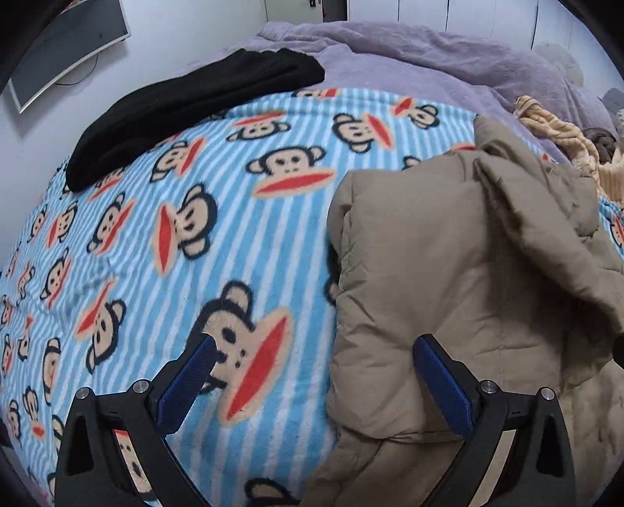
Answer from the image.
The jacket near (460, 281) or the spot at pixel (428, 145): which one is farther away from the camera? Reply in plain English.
the spot at pixel (428, 145)

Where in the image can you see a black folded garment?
(187, 105)

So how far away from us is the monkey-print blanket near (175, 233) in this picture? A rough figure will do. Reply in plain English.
18 cm.

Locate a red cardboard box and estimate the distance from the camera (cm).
I don't see any red cardboard box in this image.

